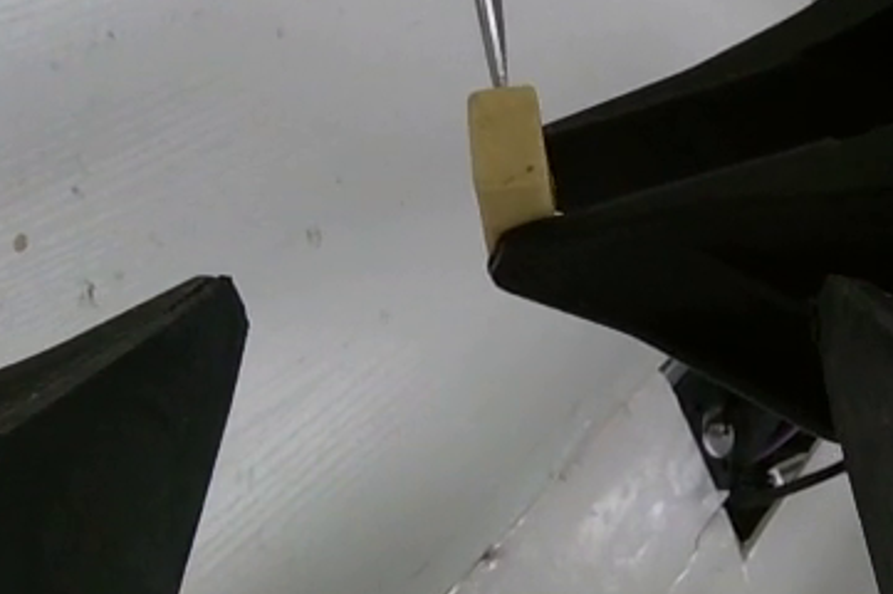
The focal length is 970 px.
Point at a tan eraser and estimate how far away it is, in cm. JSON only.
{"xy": [513, 176], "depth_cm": 17.1}
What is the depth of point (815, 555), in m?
0.611
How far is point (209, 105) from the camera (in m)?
0.363
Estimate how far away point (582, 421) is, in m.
0.482
